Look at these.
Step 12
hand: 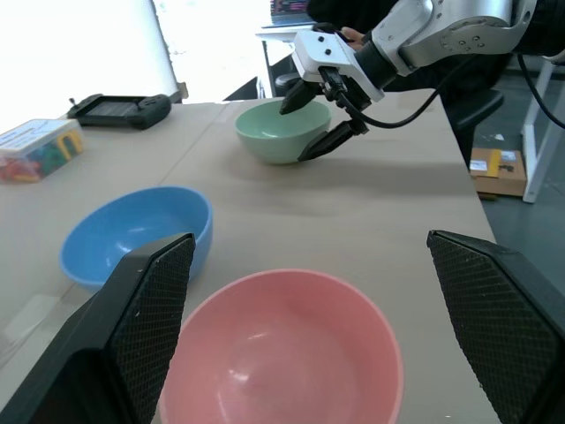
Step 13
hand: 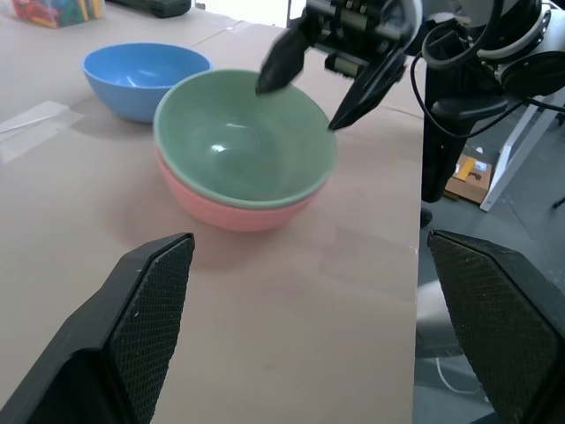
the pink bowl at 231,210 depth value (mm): 225
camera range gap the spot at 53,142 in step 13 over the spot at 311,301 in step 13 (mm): 97
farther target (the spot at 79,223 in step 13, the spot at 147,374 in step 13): spot at 79,223 in step 13
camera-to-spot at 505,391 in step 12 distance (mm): 69
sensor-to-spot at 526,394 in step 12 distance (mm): 64
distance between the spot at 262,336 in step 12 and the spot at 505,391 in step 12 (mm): 210
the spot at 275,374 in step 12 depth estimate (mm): 240
